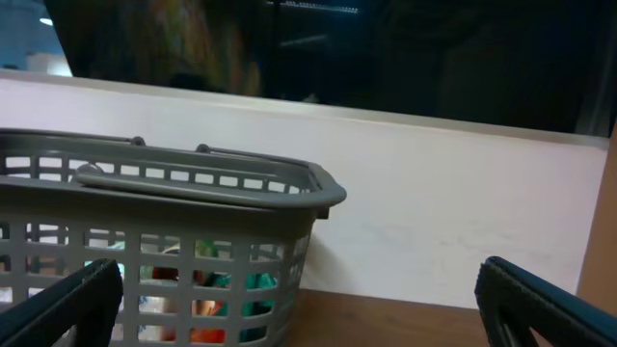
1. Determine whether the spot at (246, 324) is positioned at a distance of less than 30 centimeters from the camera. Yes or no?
Yes.
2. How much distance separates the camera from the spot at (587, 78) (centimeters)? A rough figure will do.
61 centimeters.
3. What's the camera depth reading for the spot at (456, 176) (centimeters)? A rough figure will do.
62 centimeters.
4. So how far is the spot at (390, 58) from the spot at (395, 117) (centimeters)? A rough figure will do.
12 centimeters.
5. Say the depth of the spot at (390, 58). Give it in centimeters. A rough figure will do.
63 centimeters.
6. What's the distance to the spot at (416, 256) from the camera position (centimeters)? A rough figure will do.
64 centimeters.
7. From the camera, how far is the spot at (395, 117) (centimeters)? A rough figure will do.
62 centimeters.
